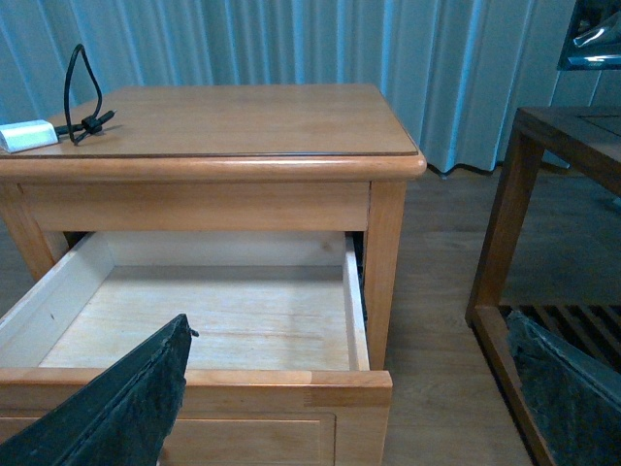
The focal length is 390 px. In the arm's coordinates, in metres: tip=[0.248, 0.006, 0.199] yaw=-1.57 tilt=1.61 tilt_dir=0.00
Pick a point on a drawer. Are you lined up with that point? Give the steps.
Drawer: pixel (283, 390)
Going straight down, the gripper lands: below the image
Offset right in the image ≈ -0.031 m
Offset up in the image ≈ 0.101 m
Image right, in the arm's axes = (cos(yaw), sin(yaw)) = (cos(-1.57), sin(-1.57)) = (0.001, -1.000)
Image up, in the arm's axes = (-sin(yaw), cos(yaw)) = (1.000, 0.001)
Move = offset right × image right + offset up × image up = -0.031 × (0.001, -1.000) + 0.101 × (1.000, 0.001) = (0.101, 0.031) m
New position = tip + move = (0.248, 0.006) + (0.101, 0.031) = (0.349, 0.037) m
Length of the move = √(0.101² + 0.031²) = 0.106 m
Lined up (within 0.02 m)? 0.106 ≥ 0.02, so no
